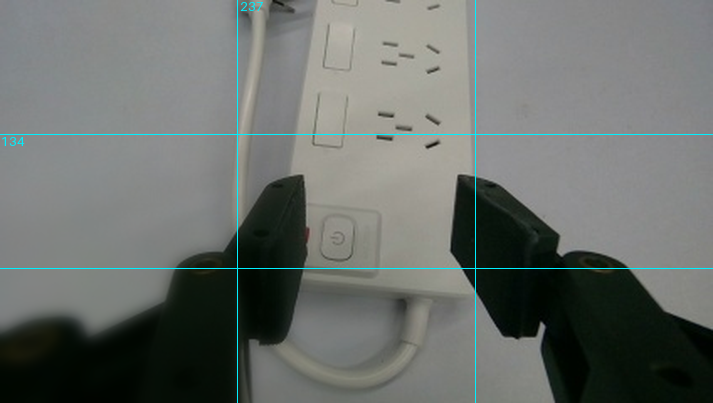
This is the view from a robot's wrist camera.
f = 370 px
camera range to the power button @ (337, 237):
152 mm
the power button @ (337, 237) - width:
13 mm
